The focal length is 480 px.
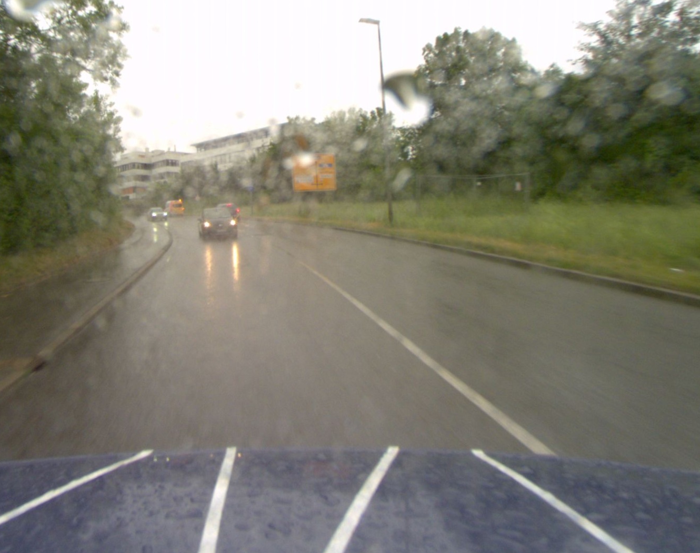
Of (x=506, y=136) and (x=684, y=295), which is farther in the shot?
(x=506, y=136)

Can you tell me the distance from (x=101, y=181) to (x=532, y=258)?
64.4 ft

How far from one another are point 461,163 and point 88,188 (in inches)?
1357

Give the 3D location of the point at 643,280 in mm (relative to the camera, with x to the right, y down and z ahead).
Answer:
(4053, -45, 8281)

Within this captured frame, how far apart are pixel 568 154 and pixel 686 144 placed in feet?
28.5

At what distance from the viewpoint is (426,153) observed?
41.8 metres

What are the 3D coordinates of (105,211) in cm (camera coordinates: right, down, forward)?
(-1179, -305, 2097)

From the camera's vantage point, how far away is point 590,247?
431 inches

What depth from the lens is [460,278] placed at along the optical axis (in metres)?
10.1

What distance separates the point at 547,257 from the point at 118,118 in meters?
24.5

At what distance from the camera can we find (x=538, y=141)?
30649 mm

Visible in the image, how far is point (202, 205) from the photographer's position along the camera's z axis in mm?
71622

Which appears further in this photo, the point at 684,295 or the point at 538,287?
the point at 538,287

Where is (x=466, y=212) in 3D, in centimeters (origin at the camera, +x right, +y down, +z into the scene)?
(387, -238, 1846)

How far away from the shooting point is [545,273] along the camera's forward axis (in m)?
9.58

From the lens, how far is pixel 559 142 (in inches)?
1184

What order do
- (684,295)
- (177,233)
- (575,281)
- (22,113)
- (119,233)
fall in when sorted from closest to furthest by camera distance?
(684,295), (575,281), (22,113), (119,233), (177,233)

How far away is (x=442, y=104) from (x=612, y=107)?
49.4 feet

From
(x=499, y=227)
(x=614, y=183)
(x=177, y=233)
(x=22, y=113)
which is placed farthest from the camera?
(x=177, y=233)

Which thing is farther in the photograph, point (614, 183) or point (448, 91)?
point (448, 91)

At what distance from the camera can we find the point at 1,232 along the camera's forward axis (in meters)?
9.27

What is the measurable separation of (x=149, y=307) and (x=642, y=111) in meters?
27.3

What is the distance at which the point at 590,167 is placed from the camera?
29.6 metres
